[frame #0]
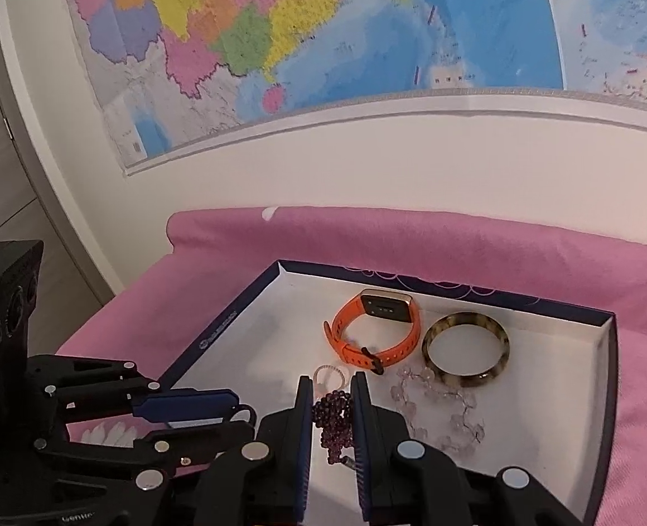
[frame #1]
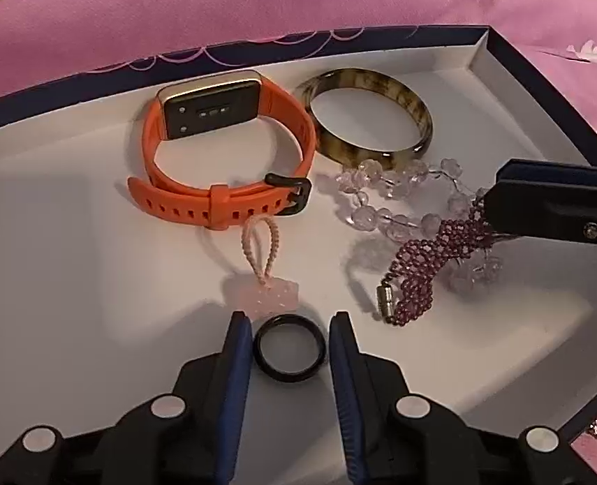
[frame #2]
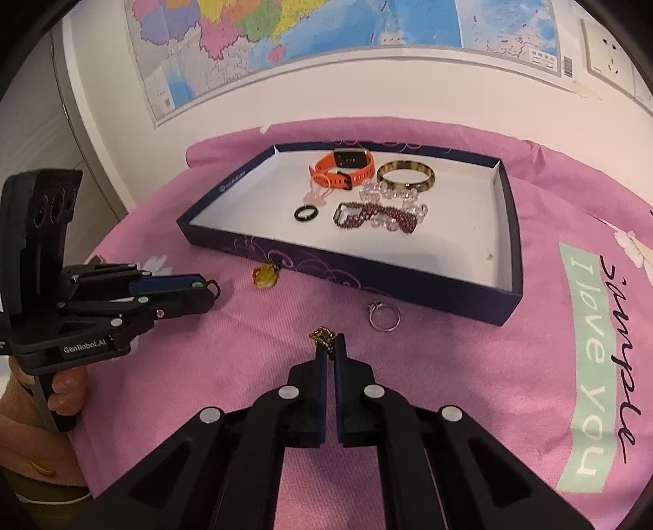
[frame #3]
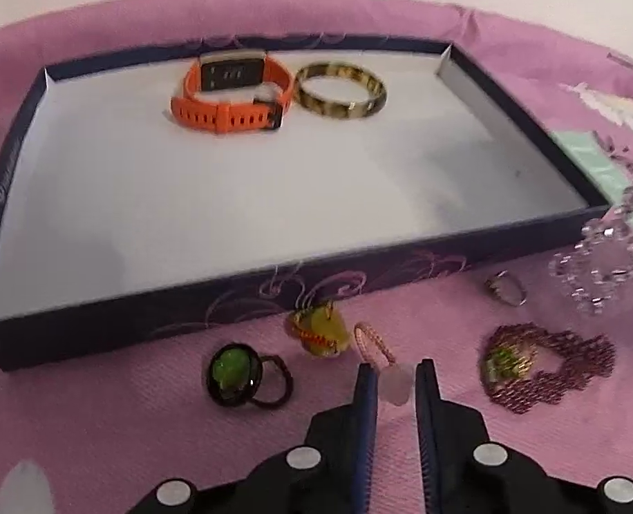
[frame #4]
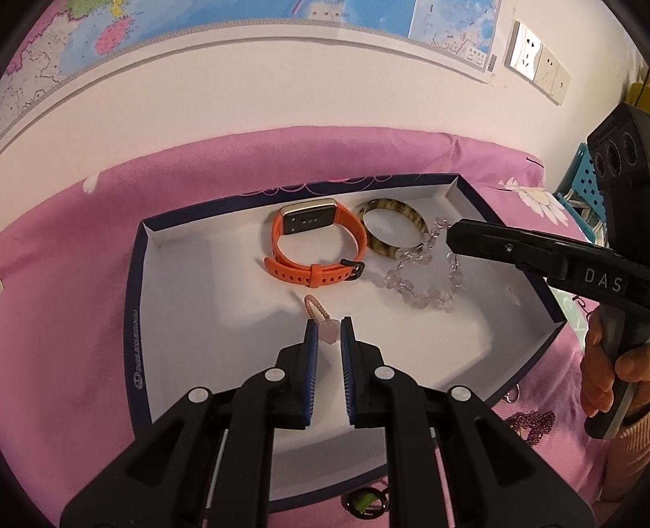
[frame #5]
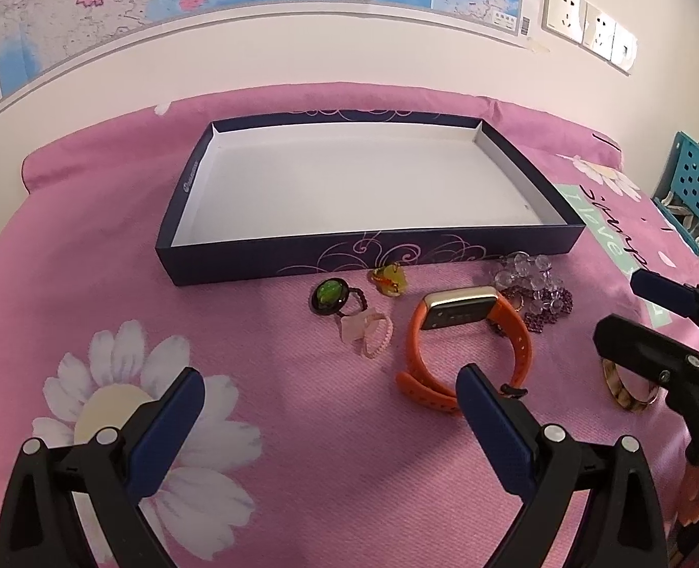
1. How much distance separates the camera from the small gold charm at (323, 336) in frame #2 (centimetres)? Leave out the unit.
12.5
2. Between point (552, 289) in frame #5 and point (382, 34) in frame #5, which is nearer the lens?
point (552, 289) in frame #5
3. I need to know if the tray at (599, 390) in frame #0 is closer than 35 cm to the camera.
Yes.
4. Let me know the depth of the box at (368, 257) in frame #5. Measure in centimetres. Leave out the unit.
17.9
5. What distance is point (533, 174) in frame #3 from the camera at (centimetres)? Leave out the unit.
23.7
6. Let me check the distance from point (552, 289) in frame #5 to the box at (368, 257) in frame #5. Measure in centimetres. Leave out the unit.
12.5
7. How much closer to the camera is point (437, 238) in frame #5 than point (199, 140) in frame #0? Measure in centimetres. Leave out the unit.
27.4
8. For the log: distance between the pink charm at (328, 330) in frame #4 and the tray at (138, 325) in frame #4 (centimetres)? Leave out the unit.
11.4
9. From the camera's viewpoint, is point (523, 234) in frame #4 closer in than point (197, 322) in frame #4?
Yes.
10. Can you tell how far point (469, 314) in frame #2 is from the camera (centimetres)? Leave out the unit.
12.8
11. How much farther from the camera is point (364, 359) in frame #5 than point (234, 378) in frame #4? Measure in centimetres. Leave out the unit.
2.8
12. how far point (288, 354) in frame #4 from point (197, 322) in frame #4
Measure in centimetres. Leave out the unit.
7.6
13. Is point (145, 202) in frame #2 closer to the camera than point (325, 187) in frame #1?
No.
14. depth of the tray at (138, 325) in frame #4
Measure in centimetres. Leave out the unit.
11.1
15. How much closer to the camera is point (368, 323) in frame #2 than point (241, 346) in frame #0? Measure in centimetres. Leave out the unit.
14.4
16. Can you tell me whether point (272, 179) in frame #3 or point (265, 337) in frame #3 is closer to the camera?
point (265, 337) in frame #3
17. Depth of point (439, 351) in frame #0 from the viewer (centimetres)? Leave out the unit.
22.3
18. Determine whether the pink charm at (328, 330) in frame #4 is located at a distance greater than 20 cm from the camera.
No.
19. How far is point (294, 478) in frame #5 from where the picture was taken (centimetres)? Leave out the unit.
11.0
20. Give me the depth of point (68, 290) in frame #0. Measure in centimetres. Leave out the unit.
113.9
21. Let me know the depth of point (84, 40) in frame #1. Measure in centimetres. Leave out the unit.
18.8
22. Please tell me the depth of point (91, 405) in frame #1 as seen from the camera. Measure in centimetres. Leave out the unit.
11.2
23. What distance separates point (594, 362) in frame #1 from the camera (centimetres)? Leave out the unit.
14.2
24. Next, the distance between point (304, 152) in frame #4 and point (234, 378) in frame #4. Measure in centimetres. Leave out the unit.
20.2
